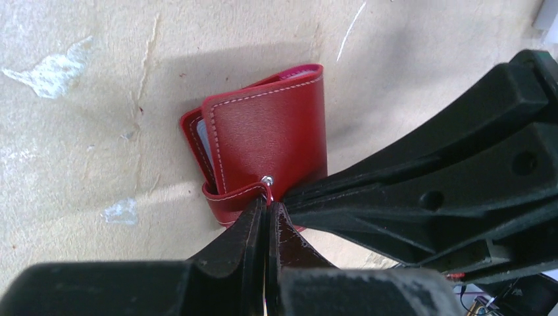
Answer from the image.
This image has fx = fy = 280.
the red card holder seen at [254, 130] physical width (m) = 0.071
